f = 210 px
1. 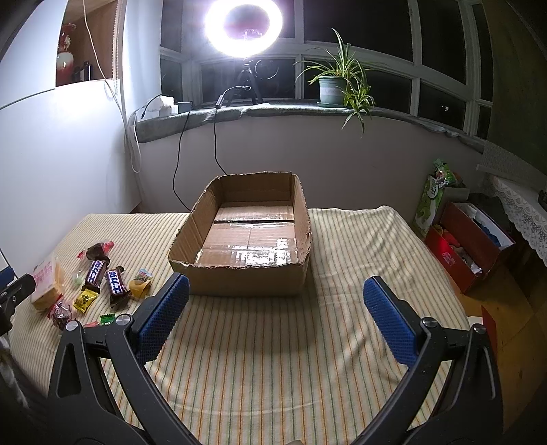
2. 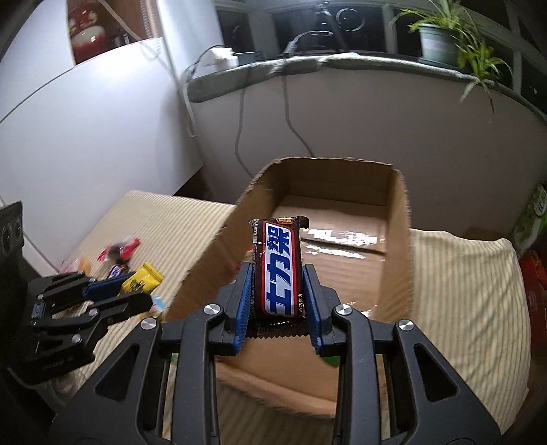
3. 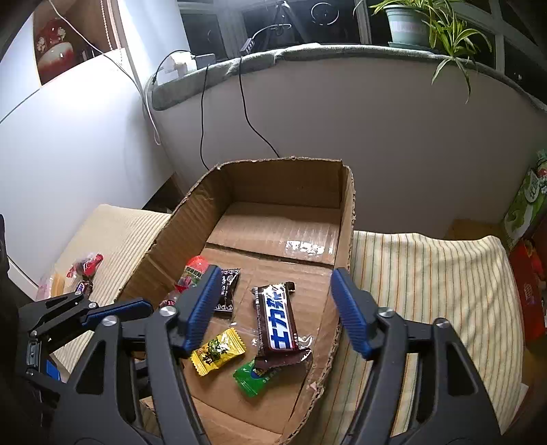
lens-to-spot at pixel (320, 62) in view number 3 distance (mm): 335
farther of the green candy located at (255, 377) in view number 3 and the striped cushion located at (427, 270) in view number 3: striped cushion
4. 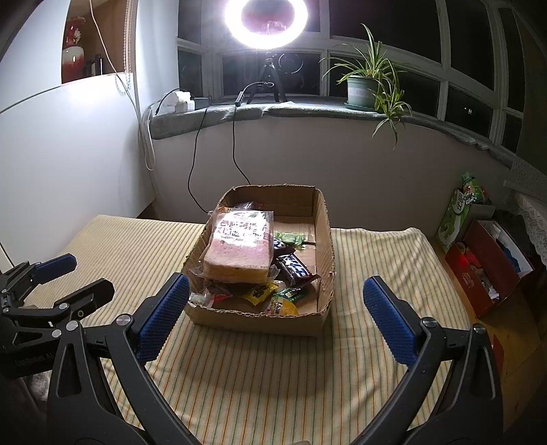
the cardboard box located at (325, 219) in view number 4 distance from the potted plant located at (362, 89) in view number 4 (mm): 482
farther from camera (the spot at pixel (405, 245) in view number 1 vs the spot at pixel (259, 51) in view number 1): spot at pixel (259, 51) in view number 1
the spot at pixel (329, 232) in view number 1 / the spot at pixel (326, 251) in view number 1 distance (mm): 51
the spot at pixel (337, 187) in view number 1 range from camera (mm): 725
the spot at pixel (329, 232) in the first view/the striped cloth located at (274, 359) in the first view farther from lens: spot at pixel (329, 232) in the first view
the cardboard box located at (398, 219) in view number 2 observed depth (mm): 191
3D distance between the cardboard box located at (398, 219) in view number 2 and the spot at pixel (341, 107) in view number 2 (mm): 350
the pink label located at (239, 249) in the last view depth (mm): 257
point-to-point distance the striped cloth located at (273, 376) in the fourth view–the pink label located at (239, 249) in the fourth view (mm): 158
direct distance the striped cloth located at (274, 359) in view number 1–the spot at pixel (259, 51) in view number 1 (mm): 840
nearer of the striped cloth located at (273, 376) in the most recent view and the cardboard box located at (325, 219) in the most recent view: striped cloth
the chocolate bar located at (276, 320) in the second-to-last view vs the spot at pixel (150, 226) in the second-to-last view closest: chocolate bar located at (276, 320) in the second-to-last view
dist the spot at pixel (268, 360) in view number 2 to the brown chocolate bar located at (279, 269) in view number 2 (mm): 111
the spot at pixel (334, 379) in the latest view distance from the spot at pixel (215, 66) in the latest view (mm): 1525
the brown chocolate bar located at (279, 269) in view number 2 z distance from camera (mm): 107
